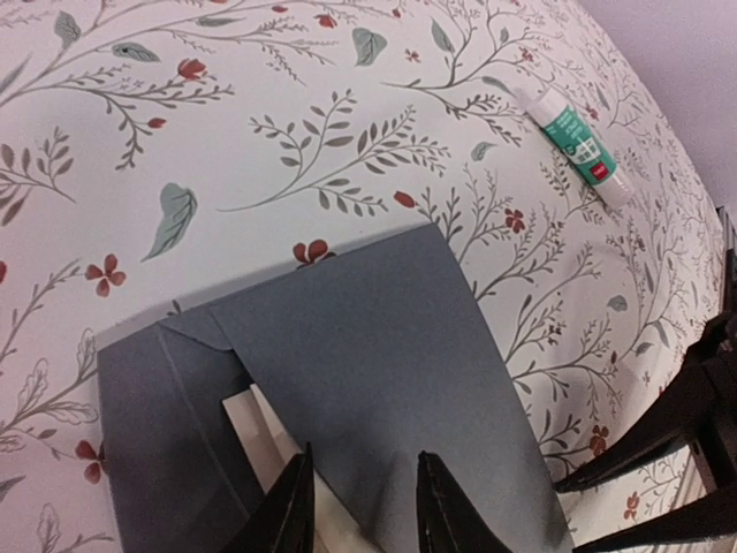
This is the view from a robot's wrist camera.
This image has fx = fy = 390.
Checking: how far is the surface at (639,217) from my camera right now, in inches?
I'd estimate 9.9 in.
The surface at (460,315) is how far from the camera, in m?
Somewhere near 0.144 m.
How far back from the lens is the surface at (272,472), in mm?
It's about 94 mm away.
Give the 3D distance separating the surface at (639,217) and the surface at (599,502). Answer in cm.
It comes to 21.0 cm.
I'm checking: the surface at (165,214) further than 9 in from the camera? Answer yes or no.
No
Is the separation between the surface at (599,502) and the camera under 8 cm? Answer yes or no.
No
